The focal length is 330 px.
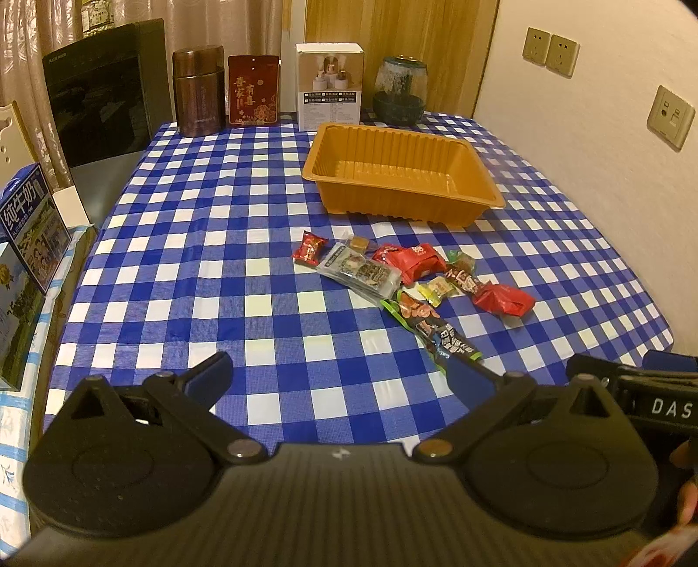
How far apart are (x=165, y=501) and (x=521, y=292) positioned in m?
0.372

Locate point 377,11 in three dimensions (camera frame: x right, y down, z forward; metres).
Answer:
(0.087, -0.623, 0.579)

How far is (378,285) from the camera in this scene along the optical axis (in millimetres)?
335

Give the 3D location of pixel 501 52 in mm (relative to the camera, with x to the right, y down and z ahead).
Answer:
(433, -598, 642)

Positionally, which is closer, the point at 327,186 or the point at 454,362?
the point at 454,362

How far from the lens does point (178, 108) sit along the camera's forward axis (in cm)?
56.0

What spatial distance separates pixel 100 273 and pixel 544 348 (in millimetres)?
537

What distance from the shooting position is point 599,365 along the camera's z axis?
0.439ft

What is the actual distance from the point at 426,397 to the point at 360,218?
0.865ft

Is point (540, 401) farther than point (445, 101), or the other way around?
point (445, 101)

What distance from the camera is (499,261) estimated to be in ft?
1.329

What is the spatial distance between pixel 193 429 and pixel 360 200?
39.1cm

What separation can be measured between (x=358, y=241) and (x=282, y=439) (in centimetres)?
24.8

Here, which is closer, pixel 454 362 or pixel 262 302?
pixel 454 362

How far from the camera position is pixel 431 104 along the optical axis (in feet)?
2.606

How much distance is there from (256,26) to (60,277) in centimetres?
130.9

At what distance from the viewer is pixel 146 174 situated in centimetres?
48.5

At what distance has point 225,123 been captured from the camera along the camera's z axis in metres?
0.637

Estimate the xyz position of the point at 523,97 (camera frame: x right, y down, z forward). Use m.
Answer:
(0.455, -0.442, 0.625)

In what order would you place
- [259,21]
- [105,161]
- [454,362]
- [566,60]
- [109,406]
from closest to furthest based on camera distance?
[109,406] < [454,362] < [566,60] < [105,161] < [259,21]

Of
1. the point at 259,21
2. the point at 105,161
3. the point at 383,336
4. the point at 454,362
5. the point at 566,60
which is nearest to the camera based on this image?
the point at 454,362

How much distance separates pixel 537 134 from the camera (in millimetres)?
618

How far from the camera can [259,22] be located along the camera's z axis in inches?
44.68
